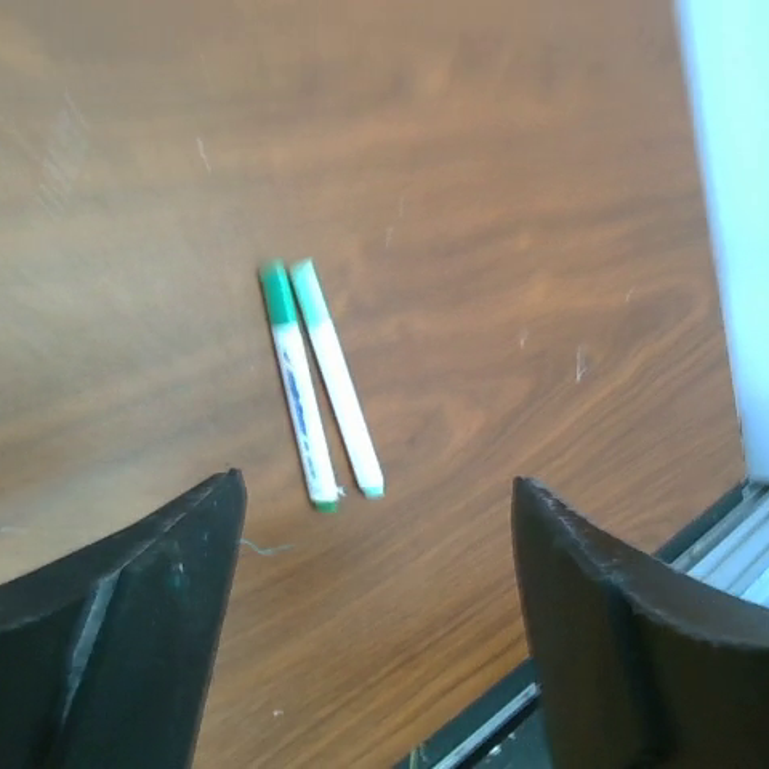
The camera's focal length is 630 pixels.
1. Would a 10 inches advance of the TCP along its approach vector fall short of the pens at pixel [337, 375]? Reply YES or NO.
NO.
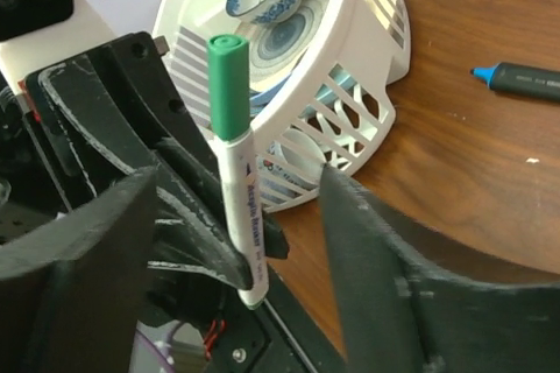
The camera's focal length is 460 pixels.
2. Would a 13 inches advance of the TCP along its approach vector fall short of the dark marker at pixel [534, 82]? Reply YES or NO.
NO.
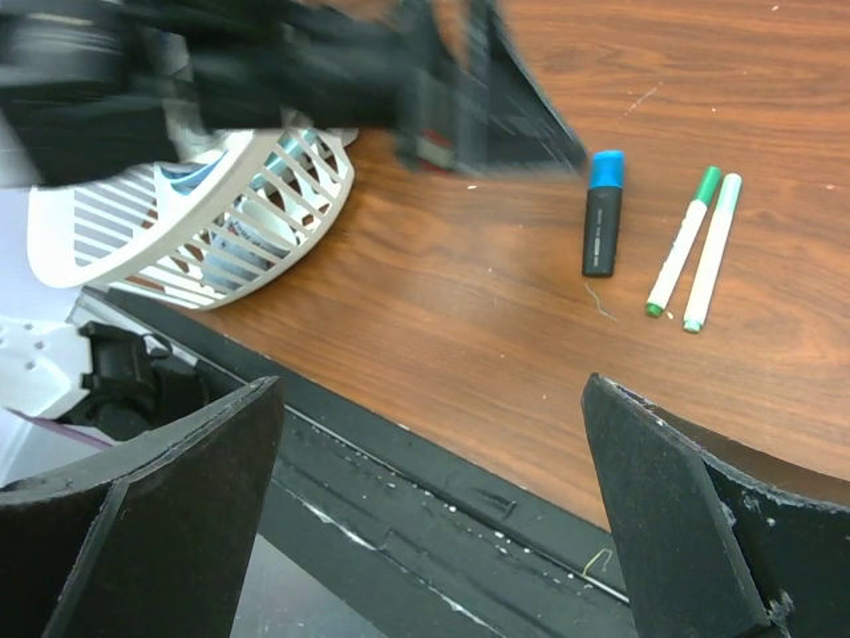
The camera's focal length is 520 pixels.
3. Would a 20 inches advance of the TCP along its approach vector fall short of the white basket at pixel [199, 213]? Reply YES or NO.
NO.
